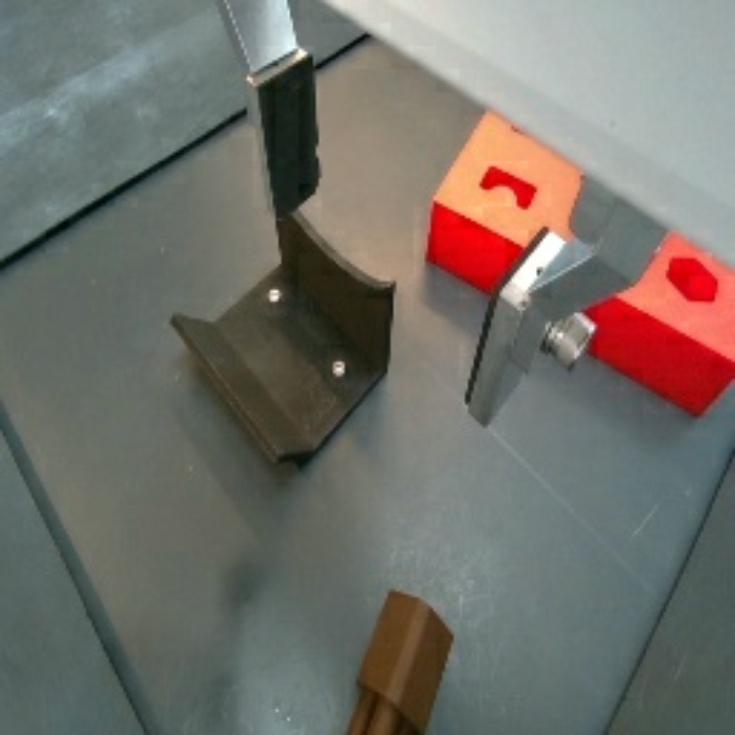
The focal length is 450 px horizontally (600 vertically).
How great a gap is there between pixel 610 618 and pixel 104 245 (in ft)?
1.473

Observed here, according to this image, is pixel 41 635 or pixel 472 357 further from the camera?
pixel 472 357

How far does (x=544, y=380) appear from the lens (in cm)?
34.2

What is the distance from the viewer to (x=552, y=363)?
0.350m

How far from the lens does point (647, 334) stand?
31.6 centimetres

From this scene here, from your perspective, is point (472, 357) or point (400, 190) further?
point (400, 190)

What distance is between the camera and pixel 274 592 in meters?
0.274

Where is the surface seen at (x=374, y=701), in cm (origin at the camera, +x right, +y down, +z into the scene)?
(0.8, 13.0, 23.1)

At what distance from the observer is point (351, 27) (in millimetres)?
552

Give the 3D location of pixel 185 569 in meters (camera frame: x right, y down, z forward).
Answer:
(-0.109, 0.095, 0.279)

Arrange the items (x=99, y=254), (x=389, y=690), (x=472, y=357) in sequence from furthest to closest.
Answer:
(x=99, y=254), (x=472, y=357), (x=389, y=690)

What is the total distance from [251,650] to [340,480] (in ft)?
0.310

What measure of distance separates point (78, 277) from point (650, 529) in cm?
46.5

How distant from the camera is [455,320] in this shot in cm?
36.8

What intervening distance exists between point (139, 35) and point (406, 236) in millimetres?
300

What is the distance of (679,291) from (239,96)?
43.8 cm

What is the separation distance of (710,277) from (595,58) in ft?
1.137

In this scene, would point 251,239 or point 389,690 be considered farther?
point 251,239

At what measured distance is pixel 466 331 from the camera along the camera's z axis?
36.2 cm

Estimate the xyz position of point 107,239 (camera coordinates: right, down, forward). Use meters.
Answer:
(-0.229, -0.087, 0.404)

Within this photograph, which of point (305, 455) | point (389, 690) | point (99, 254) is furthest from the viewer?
point (99, 254)

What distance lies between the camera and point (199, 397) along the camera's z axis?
0.334 meters

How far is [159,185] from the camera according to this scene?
0.438m
